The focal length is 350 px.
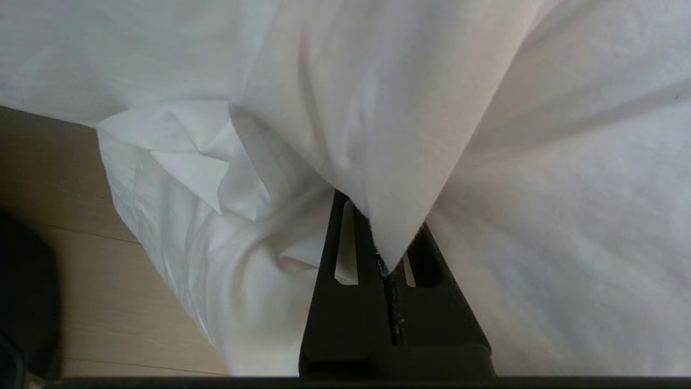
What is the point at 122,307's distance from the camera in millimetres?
564

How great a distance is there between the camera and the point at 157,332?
0.594 meters

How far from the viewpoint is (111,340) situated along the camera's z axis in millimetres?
571

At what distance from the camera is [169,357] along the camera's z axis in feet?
2.002

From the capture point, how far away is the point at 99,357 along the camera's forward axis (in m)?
0.572
